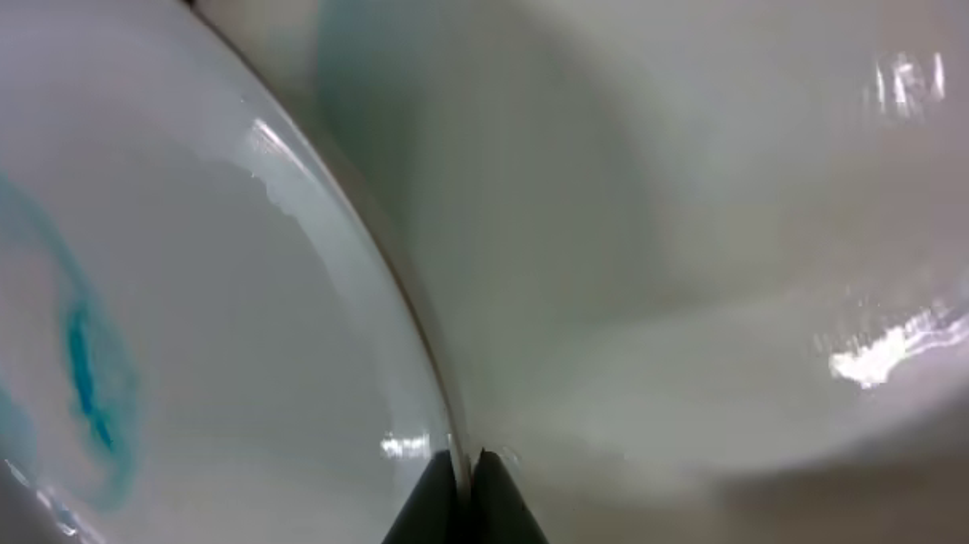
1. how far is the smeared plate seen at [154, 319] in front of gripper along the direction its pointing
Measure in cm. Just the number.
4.2
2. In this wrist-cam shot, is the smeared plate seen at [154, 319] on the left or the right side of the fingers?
left
